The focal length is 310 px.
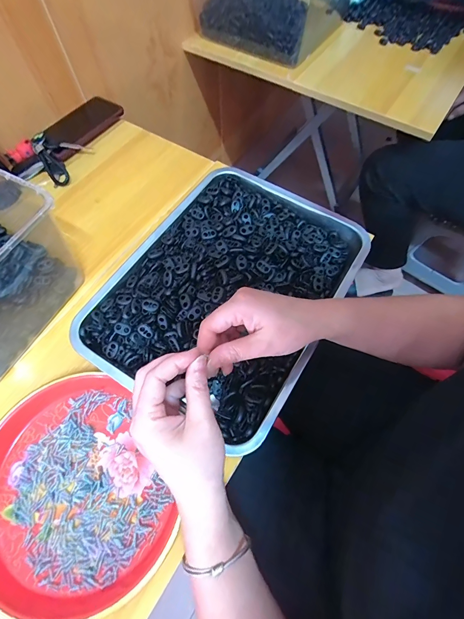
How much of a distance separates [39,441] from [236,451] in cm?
22.9

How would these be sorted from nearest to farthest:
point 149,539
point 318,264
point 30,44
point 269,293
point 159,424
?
point 159,424, point 269,293, point 149,539, point 318,264, point 30,44

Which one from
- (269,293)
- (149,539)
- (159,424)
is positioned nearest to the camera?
(159,424)

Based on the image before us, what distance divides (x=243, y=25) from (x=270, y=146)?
521mm

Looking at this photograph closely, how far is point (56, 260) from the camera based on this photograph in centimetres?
44.1

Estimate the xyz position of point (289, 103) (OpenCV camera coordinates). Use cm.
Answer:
(18.7, -66.6, 99.3)

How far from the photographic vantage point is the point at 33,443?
0.353 m

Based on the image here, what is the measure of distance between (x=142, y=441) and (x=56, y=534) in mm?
199

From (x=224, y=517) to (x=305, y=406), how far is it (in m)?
0.271

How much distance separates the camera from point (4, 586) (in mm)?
290

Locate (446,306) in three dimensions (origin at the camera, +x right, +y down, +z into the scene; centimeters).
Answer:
(24.1, -0.3, 34.5)

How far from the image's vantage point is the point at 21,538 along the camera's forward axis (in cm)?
32.2

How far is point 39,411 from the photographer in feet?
1.238

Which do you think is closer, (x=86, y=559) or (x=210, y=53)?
(x=86, y=559)

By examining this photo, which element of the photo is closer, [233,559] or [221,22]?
[233,559]

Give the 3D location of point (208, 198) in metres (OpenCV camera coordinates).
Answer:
(-0.037, -0.172, 0.477)

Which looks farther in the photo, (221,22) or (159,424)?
(221,22)

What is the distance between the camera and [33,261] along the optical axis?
43.5 centimetres

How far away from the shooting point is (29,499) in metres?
0.331

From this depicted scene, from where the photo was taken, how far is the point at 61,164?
57.7 cm

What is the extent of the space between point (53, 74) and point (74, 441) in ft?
2.260

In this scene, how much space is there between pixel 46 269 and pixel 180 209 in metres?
0.210

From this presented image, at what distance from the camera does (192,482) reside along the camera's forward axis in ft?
0.737
